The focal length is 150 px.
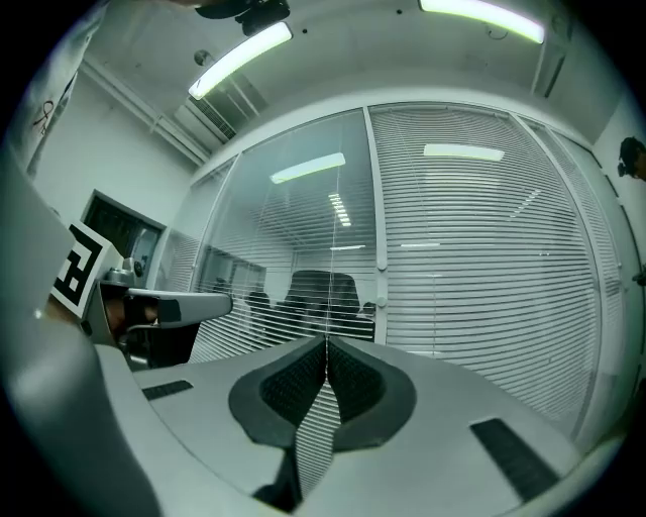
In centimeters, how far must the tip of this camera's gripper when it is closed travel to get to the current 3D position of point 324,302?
42.2

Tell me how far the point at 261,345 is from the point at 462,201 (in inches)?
37.66

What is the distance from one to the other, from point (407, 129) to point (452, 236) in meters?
0.676

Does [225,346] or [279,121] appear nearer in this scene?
[225,346]

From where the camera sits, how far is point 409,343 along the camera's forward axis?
1.233 feet

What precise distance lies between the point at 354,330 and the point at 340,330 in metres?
0.046

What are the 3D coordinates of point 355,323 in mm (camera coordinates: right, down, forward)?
(99, 210, 460)

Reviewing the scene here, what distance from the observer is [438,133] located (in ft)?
1.833

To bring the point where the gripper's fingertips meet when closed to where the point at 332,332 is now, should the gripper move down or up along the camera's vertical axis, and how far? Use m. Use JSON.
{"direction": "down", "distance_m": 0.194}

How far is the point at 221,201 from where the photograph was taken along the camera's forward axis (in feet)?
3.307

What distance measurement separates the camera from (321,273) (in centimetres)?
55.4

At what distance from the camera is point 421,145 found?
1.882 ft

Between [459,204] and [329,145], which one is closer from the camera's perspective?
[459,204]

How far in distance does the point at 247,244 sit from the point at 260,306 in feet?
1.091

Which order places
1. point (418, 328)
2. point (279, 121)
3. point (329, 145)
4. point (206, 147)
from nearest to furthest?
1. point (418, 328)
2. point (329, 145)
3. point (279, 121)
4. point (206, 147)

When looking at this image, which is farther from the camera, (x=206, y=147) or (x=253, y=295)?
(x=206, y=147)

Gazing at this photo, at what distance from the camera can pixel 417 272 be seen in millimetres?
433

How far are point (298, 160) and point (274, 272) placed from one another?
2.260 ft

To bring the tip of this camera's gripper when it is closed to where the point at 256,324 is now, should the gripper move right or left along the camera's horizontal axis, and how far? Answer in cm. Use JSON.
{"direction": "left", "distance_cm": 27.6}

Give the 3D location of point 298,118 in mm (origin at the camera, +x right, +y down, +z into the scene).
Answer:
(-231, -1220, 1051)

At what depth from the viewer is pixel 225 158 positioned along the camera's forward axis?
53.54 inches

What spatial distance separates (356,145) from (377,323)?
84.6 centimetres

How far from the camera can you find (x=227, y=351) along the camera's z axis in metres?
0.582

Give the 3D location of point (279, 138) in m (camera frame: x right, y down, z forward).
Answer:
(-0.377, -0.985, 1.045)

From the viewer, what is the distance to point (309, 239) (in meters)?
0.615

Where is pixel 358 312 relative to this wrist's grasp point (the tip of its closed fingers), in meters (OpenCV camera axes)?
(0.116, 0.122, 0.362)

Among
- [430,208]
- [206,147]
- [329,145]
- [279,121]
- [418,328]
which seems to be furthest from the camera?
[206,147]
